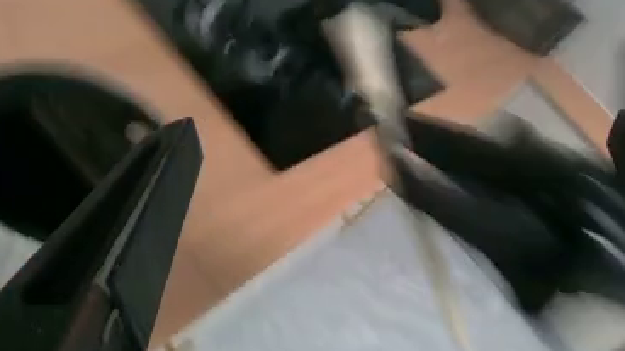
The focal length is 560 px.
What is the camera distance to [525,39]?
4.824 ft

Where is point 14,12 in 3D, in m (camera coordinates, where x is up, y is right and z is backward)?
(0.180, -0.326, -0.631)

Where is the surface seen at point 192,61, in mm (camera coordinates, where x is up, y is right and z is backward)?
(157, -164, -777)

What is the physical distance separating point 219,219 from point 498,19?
3.683 ft

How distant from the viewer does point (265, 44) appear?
931 mm

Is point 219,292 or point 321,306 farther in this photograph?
point 321,306

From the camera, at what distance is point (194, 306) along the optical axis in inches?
21.34

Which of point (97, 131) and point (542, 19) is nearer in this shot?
point (97, 131)

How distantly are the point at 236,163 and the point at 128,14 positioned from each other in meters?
0.254

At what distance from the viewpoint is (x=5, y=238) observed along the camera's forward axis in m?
0.291

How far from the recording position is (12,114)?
0.312 meters

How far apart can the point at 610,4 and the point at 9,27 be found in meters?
1.420

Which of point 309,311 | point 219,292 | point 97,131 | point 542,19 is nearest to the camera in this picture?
point 97,131

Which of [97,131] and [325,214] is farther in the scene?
[325,214]

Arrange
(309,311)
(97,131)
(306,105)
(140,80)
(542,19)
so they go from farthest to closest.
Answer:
(309,311) → (542,19) → (306,105) → (140,80) → (97,131)

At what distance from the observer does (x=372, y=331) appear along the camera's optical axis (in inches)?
72.66

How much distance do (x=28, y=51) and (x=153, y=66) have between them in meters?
0.151

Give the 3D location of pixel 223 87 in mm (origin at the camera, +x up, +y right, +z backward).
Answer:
(124, -124, -788)

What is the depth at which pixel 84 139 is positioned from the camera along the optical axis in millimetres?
322

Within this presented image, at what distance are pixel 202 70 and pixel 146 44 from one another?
0.081 metres

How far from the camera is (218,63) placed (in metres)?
0.811

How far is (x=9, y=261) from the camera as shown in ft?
0.999

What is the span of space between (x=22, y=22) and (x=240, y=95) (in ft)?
0.921
